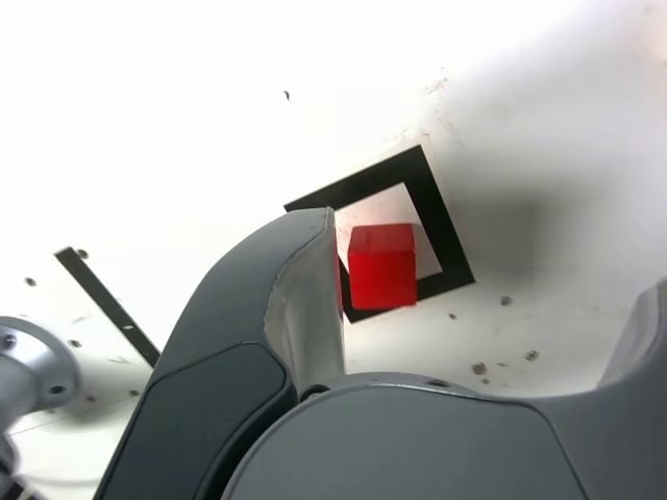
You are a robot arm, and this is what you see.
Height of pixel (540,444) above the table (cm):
21.4
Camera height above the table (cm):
25.2
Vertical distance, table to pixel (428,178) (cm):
0.0
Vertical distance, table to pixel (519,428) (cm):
21.2
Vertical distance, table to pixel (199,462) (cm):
21.7
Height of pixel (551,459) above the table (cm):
21.6
